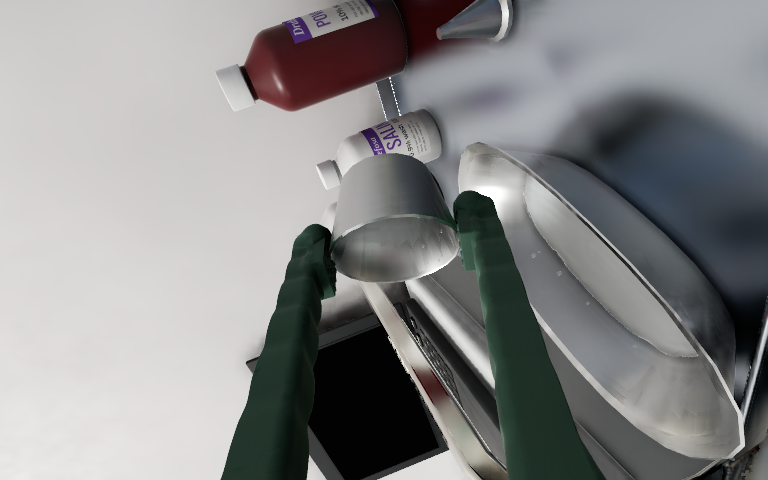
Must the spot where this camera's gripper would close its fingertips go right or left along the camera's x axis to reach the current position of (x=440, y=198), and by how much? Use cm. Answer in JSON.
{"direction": "right", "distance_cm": 2.1}

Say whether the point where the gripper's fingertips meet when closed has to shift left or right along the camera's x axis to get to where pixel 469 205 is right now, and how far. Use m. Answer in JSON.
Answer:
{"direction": "right", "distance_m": 0.033}

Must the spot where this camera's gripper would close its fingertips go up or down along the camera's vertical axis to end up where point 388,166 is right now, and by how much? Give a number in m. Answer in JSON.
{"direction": "up", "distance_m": 0.030}

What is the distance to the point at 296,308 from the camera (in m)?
0.113

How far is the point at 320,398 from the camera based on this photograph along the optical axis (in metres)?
0.560

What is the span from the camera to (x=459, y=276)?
18.82 inches

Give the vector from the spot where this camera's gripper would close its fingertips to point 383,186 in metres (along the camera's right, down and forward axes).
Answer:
(-0.005, -0.019, -0.023)

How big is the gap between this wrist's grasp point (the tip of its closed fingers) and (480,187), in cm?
11.2

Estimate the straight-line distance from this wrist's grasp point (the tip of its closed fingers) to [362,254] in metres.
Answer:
0.027

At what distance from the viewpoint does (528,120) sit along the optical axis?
0.731ft

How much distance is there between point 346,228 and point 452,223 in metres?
0.046

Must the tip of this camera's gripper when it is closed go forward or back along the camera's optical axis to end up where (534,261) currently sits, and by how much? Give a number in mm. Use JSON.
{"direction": "forward", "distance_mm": 78}

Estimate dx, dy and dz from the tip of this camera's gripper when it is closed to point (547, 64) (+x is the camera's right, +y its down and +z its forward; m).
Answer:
(0.085, -0.093, 0.017)

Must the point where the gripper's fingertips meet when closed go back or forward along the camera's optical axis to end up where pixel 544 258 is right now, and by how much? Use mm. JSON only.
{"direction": "forward", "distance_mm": 76}

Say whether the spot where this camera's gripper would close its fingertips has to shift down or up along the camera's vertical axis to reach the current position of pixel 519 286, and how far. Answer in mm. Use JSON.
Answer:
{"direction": "down", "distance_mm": 17}

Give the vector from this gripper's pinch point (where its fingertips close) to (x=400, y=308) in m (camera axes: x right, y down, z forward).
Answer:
(0.020, 0.107, 0.347)

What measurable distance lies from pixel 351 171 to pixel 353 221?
36 millimetres

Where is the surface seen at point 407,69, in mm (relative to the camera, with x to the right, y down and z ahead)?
(24, -175, 355)

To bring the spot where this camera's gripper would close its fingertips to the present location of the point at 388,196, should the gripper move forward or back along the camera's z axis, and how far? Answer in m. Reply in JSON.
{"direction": "back", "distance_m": 0.027}

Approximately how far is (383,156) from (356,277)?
2.52 inches
